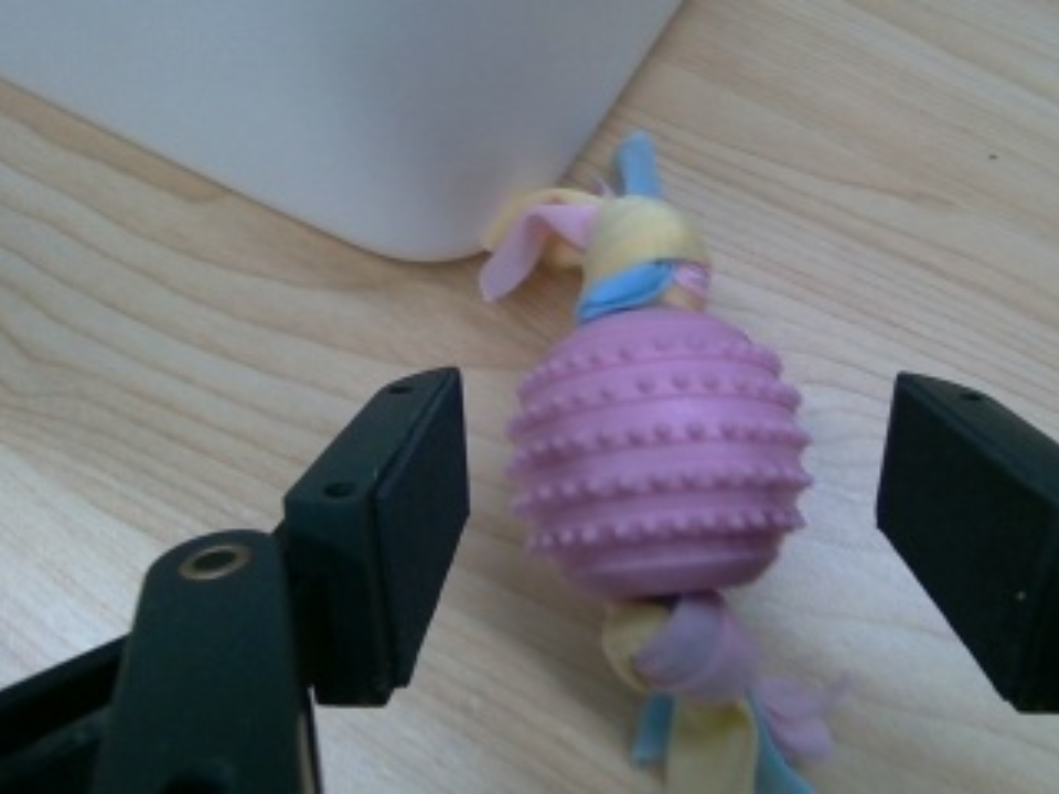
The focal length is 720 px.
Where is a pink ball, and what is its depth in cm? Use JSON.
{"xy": [660, 478], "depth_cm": 11.0}
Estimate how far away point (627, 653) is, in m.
0.123
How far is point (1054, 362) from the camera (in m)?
0.185
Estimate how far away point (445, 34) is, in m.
0.116
